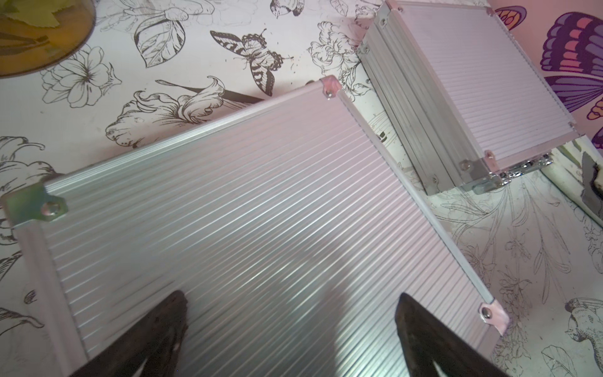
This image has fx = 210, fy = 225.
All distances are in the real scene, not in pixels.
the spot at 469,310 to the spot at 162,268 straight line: 18.1 centimeters
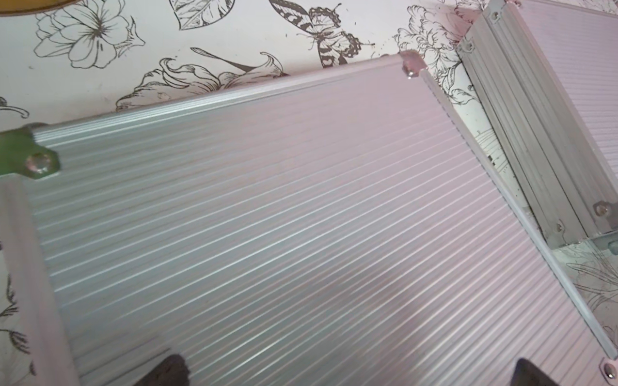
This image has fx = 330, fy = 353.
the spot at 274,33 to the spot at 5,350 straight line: 22.8 centimeters
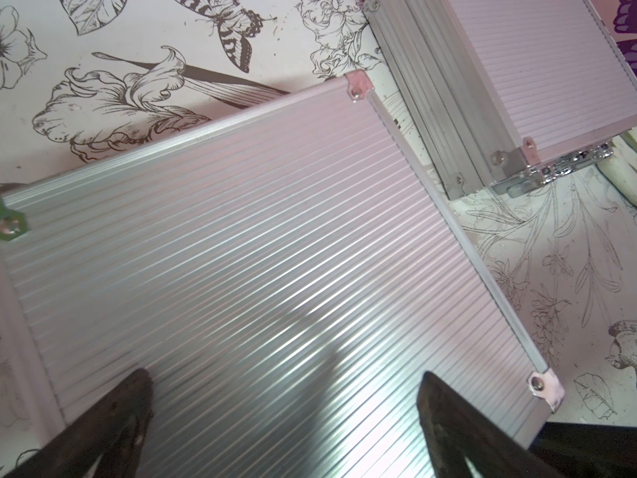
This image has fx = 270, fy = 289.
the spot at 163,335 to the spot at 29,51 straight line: 21.0 centimeters
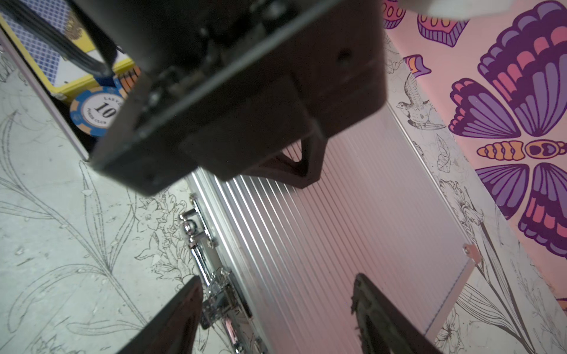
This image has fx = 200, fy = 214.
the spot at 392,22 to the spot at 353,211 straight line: 42.3 centimeters
